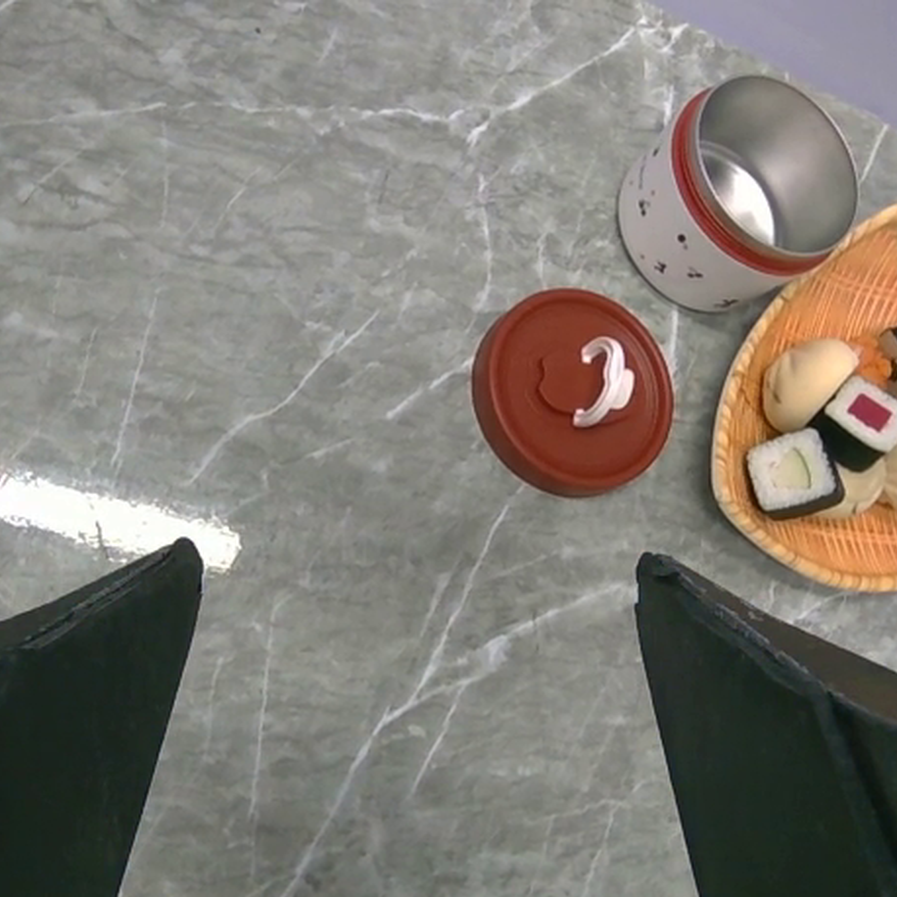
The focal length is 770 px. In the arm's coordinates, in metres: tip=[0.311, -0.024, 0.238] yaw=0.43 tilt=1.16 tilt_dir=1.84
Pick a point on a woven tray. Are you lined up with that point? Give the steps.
Woven tray: pixel (868, 288)
Going straight down, the gripper lands at: (270, 625)
Error right in the picture ~ 0.346 m
Error up in the picture ~ 0.213 m
Picture right, in the arm's axes = (cos(yaw), sin(yaw)) = (cos(0.43), sin(0.43)) = (0.909, 0.417)
Picture up, in the arm's axes = (-sin(yaw), cos(yaw)) = (-0.417, 0.909)
Move = error right * picture right + error up * picture up = 0.346 * (0.909, 0.417) + 0.213 * (-0.417, 0.909) = (0.226, 0.338) m
Goal = tip + move = (0.311, -0.024) + (0.226, 0.338) = (0.537, 0.314) m
Distance to move = sqrt(0.226**2 + 0.338**2) = 0.407 m
Lined up (within 0.02 m)? 0.407 >= 0.02, so no
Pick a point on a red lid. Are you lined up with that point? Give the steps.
Red lid: pixel (533, 380)
Going straight down, the gripper lands at: (270, 625)
Error right in the picture ~ 0.127 m
Error up in the picture ~ 0.131 m
Picture right, in the arm's axes = (cos(yaw), sin(yaw)) = (cos(0.43), sin(0.43)) = (0.909, 0.417)
Picture up, in the arm's axes = (-sin(yaw), cos(yaw)) = (-0.417, 0.909)
Move = error right * picture right + error up * picture up = 0.127 * (0.909, 0.417) + 0.131 * (-0.417, 0.909) = (0.061, 0.172) m
Goal = tip + move = (0.311, -0.024) + (0.061, 0.172) = (0.372, 0.148) m
Distance to move = sqrt(0.061**2 + 0.172**2) = 0.182 m
Lined up (within 0.02 m)? 0.182 >= 0.02, so no
